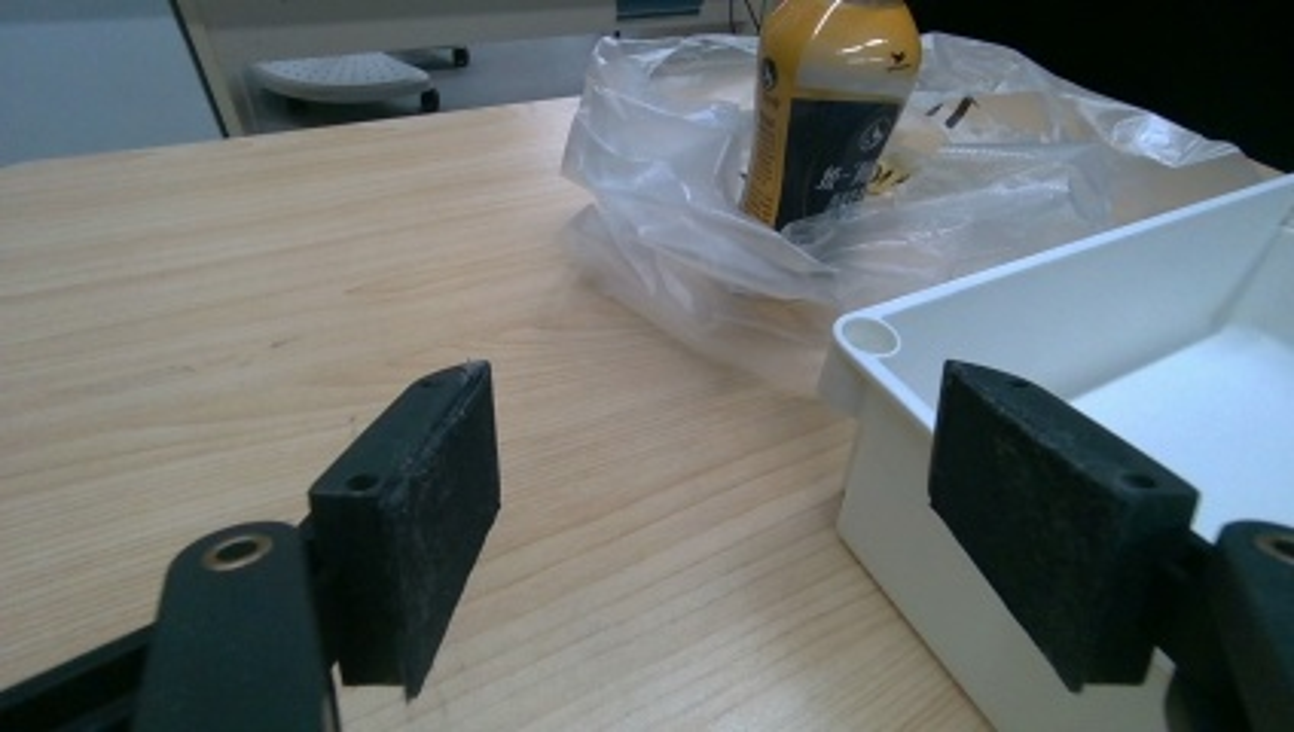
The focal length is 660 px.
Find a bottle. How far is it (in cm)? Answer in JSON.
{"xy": [837, 44], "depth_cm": 21.8}
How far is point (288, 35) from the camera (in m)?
1.187
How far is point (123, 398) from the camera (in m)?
0.251
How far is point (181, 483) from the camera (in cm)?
22.5
